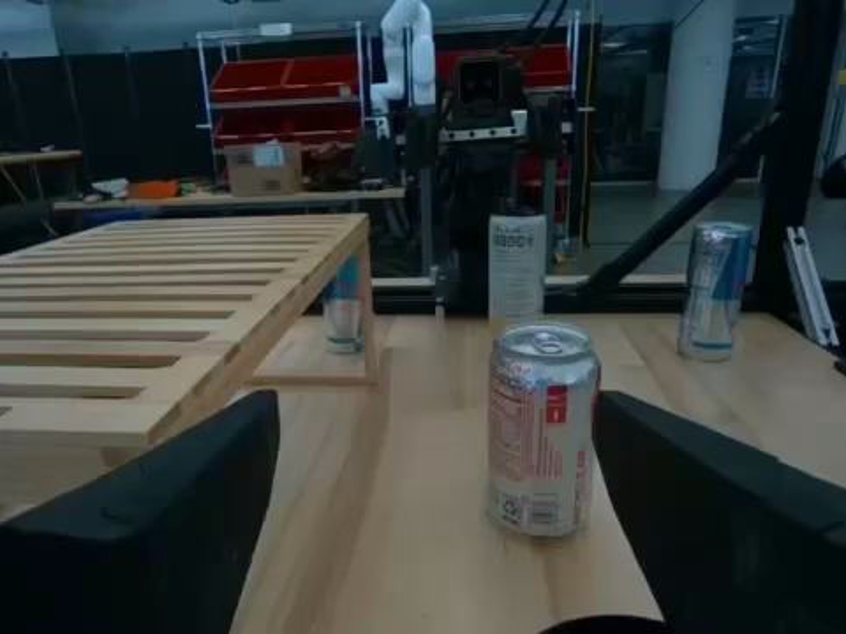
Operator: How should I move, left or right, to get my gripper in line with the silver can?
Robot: right
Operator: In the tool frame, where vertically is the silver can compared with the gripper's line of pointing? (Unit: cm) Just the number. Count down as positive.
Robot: 11.2
